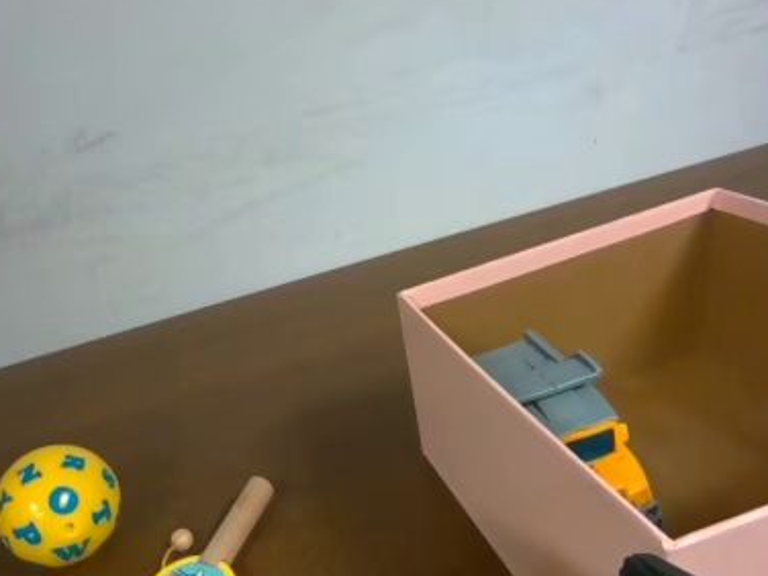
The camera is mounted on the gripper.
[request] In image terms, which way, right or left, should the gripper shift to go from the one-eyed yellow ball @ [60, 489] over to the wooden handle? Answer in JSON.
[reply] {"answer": "right"}
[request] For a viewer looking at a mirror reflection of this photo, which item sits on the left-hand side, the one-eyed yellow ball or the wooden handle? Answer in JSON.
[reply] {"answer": "the wooden handle"}
